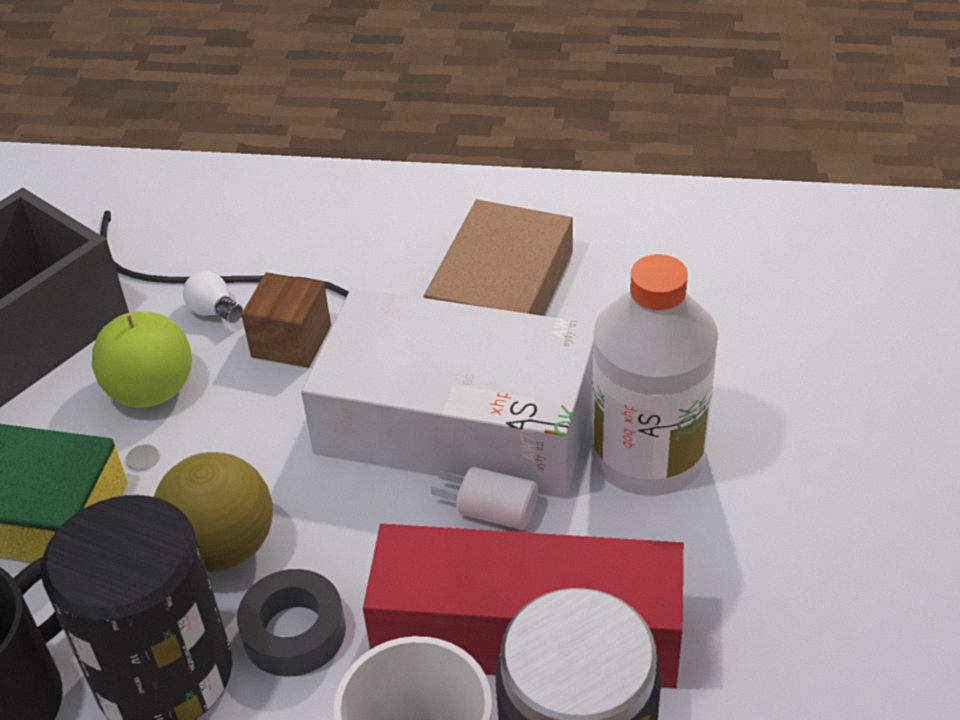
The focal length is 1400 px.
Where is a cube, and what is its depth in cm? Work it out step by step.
Position in the image: (286, 319)
Edges: (278, 361), (293, 277)
Apparent size = √((293 − 278)² + (361 − 277)²) = 85 px
Actual size ≈ 5.5 cm
Distance = focal length × actual size / apparent size = 1400 × 5.5 / 85 = 90.6 cm
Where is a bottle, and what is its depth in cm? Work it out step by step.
Position in the image: (652, 381)
Edges: (593, 371), (713, 378)
Apparent size = √((713 − 593)² + (378 − 371)²) = 120 px
Actual size ≈ 6.5 cm
Distance = focal length × actual size / apparent size = 1400 × 6.5 / 120 = 75.8 cm
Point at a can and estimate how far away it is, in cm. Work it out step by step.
Position in the image: (138, 609)
Edges: (66, 635), (212, 590)
Apparent size = √((212 − 66)² + (635 − 590)²) = 153 px
Actual size ≈ 7.1 cm
Distance = focal length × actual size / apparent size = 1400 × 7.1 / 153 = 65.0 cm
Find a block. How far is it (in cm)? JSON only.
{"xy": [505, 576], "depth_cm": 71.3}
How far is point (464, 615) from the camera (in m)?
0.698
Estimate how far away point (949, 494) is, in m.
0.806
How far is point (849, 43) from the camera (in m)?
2.364
